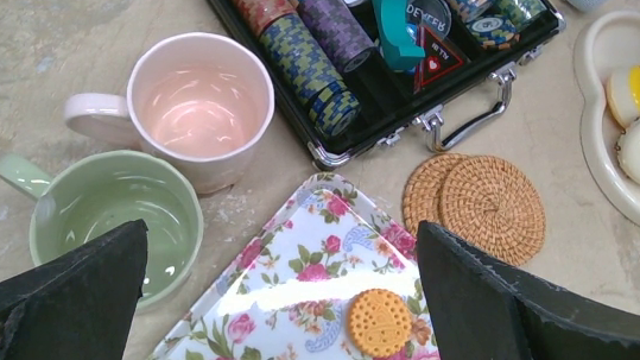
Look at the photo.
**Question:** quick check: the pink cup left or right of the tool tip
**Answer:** The pink cup? left.

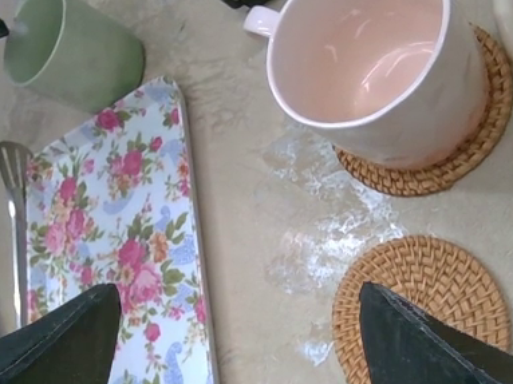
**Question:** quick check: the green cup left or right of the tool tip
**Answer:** The green cup? left.

